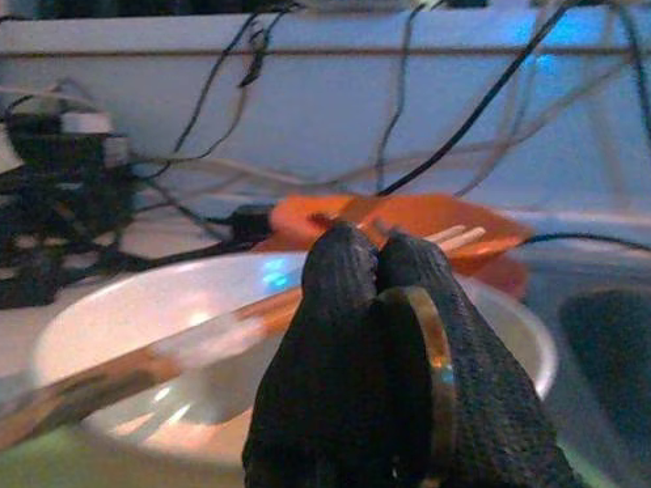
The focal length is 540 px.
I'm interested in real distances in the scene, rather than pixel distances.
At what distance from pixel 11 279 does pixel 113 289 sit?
220mm

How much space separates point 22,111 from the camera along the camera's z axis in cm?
59.3

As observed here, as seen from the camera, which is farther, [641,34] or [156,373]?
[641,34]

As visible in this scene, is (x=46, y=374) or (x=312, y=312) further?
(x=46, y=374)

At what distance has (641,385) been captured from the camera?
452mm

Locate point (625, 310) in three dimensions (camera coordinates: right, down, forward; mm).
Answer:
(252, 56, 440)

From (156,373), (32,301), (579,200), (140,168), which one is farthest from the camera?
(140,168)

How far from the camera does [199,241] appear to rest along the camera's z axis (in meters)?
0.535

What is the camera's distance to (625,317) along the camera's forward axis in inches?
17.33

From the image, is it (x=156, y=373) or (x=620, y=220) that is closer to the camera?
(x=156, y=373)

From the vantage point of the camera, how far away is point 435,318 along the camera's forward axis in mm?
62

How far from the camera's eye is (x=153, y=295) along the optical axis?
8.58 inches

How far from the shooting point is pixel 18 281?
0.374m

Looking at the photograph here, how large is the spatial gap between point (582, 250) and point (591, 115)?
0.130 metres

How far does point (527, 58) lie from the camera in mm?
486

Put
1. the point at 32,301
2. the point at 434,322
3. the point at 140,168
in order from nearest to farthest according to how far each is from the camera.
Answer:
the point at 434,322
the point at 32,301
the point at 140,168

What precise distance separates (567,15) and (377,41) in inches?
6.92

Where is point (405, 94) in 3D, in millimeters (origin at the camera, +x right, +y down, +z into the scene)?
(80, -150, 520)

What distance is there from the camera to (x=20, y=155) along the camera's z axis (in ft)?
1.726

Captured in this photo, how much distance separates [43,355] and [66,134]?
45.5 centimetres

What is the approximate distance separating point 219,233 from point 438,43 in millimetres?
292

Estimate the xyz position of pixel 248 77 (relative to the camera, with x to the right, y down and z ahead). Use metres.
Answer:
(-0.075, -0.160, 0.499)

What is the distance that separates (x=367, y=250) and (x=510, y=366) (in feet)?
0.104
